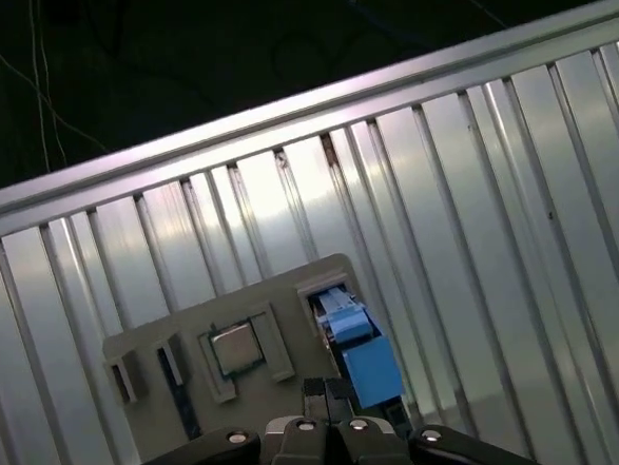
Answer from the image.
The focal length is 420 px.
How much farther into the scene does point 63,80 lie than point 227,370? 0.829 m
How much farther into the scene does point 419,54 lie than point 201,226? 0.862 m
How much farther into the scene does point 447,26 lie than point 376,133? 0.858 m
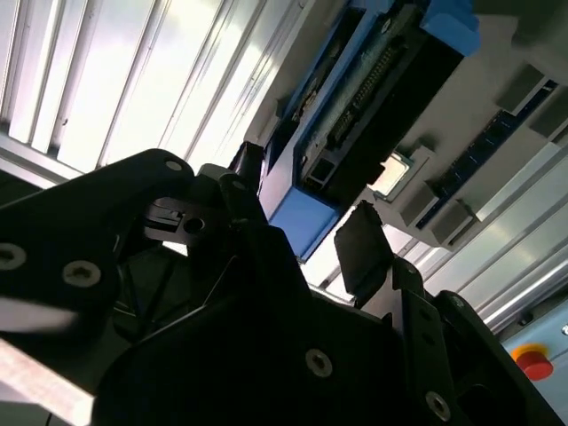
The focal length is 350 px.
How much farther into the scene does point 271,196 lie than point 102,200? 0.071 m
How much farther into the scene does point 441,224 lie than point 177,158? 0.202 m
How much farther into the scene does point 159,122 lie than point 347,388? 0.217 m
